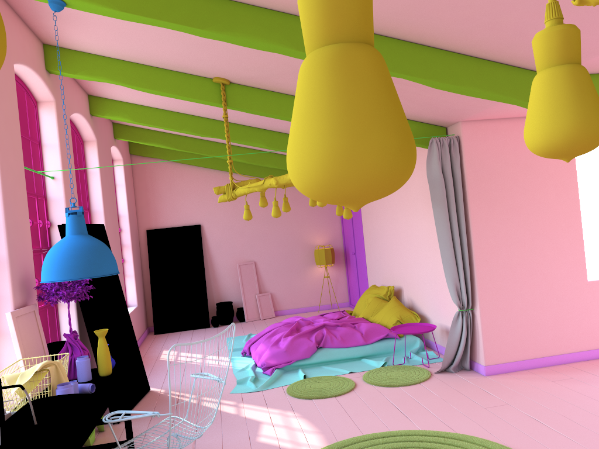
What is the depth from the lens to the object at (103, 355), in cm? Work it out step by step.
Edges: (100, 329), (105, 376)
Real size across the view ≈ 40.4 cm
Size in the image = √((105 − 100)² + (376 − 329)²) = 47 px
Focal length ≈ 520 px
Distance = focal length × real size ÷ size in the image = 520 × 40.4 ÷ 47 = 447.0 cm
